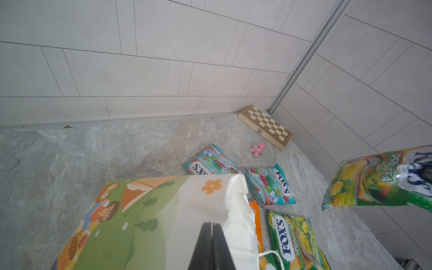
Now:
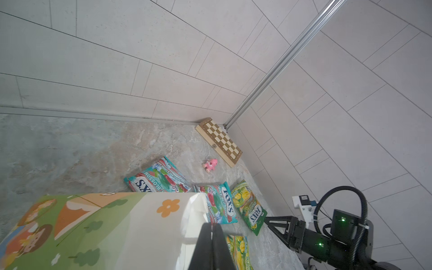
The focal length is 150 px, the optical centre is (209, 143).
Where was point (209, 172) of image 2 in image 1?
[258, 156]
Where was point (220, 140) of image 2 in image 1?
[265, 124]
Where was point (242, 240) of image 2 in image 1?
[305, 221]
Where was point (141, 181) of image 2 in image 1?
[196, 165]
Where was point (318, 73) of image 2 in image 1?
[385, 17]
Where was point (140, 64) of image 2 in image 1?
[183, 65]
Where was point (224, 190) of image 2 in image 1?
[276, 171]
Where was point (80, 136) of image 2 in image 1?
[147, 135]
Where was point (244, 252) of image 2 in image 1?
[308, 233]
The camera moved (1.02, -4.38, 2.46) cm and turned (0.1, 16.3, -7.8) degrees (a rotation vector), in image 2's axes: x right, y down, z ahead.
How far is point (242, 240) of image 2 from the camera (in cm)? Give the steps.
Same point in image 1: (305, 221)
Lens distortion: small, but non-square pixels can throw off triangulation
Estimated depth ≈ 48.5 cm
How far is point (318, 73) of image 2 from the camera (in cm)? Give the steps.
Same point in image 1: (385, 17)
Lens distortion: small, but non-square pixels can throw off triangulation
Estimated depth ≈ 60.5 cm
